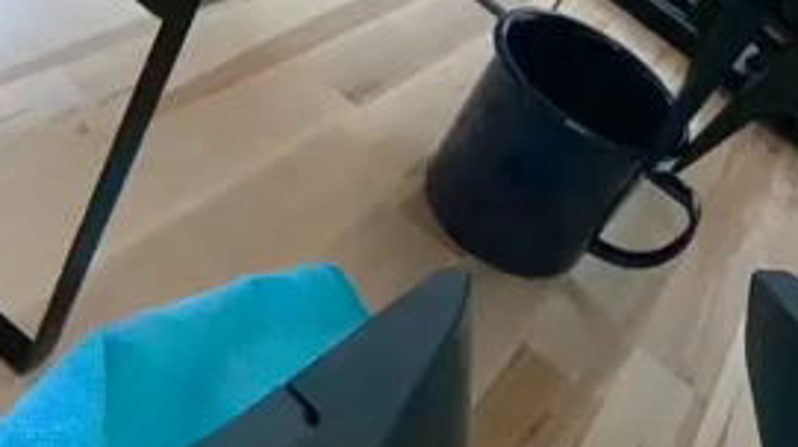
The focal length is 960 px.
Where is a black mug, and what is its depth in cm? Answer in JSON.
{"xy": [549, 148], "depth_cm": 39.3}
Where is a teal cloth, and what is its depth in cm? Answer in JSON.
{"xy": [175, 366], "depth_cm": 29.9}
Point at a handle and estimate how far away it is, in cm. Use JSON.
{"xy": [634, 260], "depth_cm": 49.4}
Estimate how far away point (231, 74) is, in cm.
45.2
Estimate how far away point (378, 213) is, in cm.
43.4
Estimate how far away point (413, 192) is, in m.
0.458
